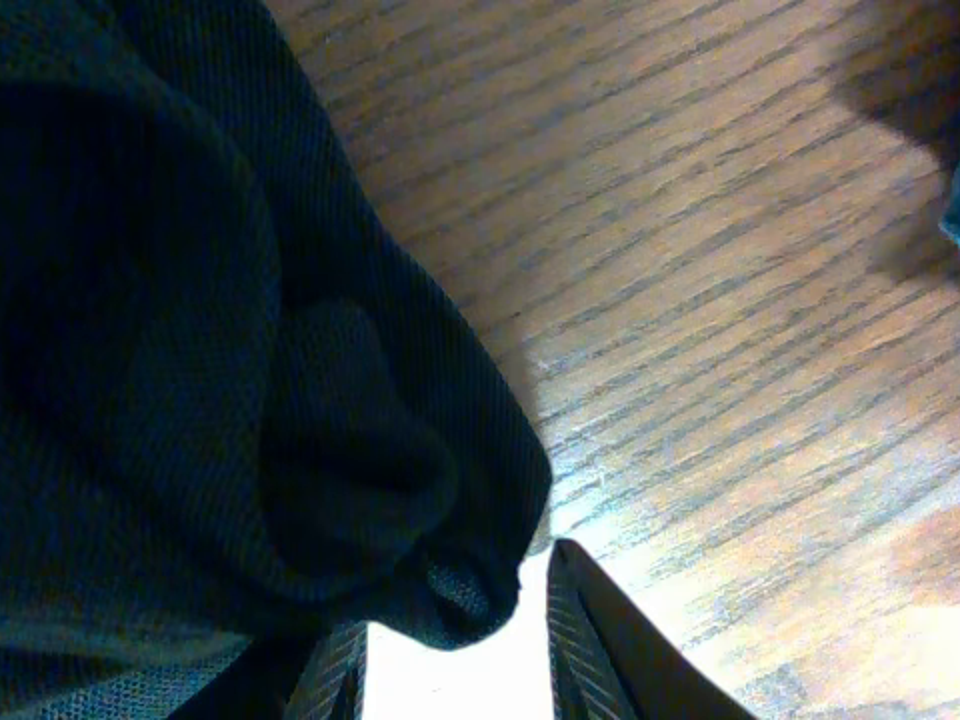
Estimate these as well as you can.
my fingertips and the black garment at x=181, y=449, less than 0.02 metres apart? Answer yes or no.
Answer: No.
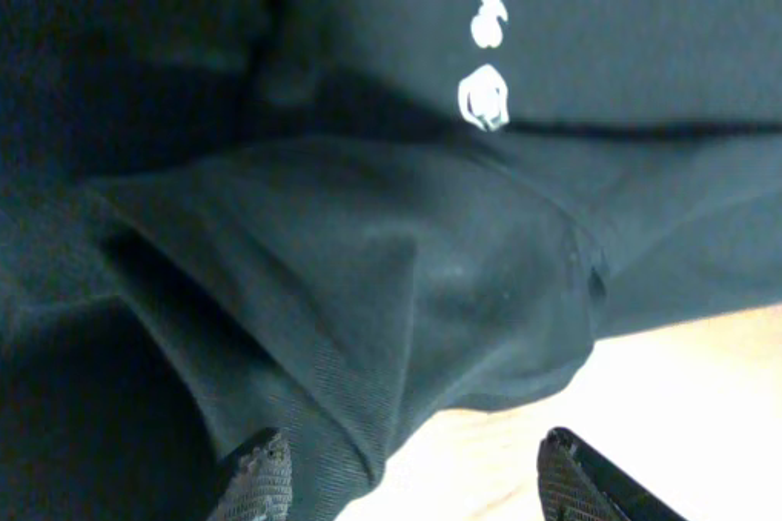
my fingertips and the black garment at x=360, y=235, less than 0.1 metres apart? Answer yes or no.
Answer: Yes.
